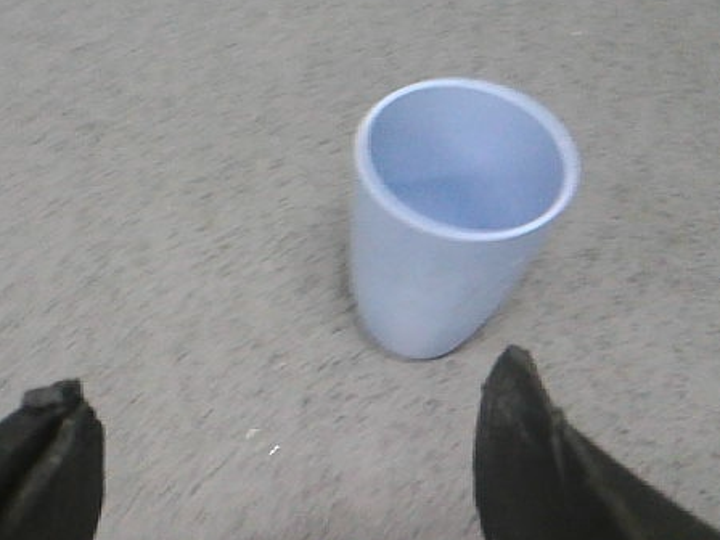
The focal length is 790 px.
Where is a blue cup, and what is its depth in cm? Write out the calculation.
Pixel: (470, 167)
Opposite edges: (361, 321), (513, 90)
Span in pixels = √((513 − 361)² + (321 − 90)²) = 277 px
Real span ≈ 11.7 cm
Depth = focal length × real span ÷ span in pixels = 790 × 11.7 ÷ 277 = 33.4 cm
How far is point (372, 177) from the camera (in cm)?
27.7
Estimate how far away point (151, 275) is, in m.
0.377
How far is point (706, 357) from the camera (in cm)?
36.2
